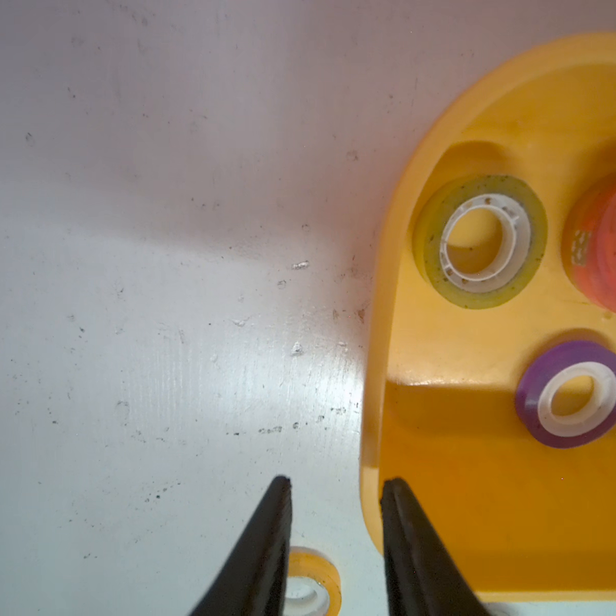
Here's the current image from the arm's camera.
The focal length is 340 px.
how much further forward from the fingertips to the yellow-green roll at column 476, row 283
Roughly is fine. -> 3 inches
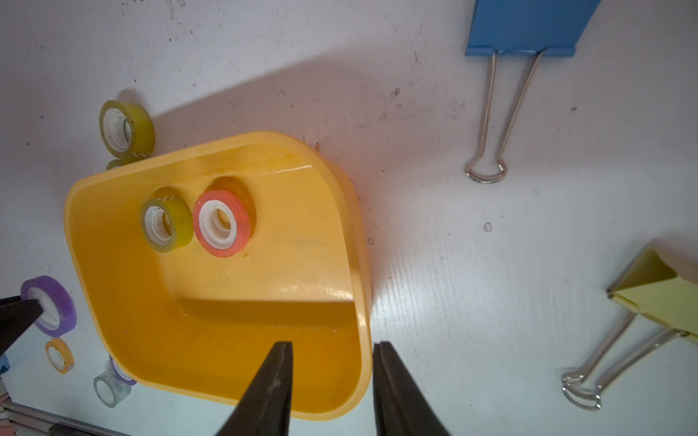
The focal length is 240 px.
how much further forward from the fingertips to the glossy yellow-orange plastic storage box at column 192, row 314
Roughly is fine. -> 5 inches
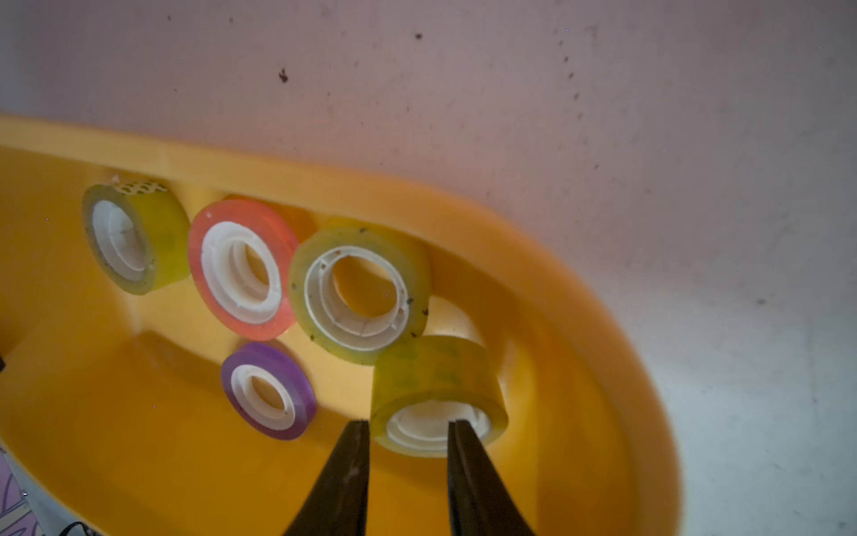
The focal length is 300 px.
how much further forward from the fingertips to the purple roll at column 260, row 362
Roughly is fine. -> 2 inches
